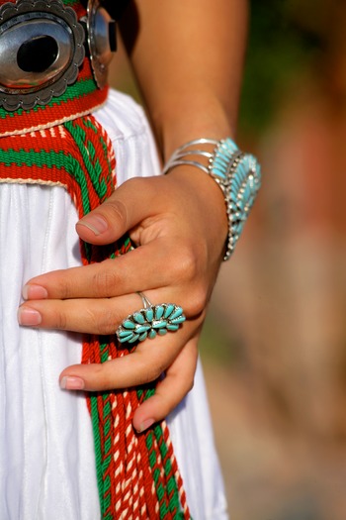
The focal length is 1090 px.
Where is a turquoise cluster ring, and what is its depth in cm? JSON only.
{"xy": [150, 321], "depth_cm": 58.3}
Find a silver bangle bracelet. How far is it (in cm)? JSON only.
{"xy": [226, 177], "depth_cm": 67.2}
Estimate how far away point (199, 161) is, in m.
0.669
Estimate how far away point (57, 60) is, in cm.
57.6
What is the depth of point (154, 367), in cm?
59.0
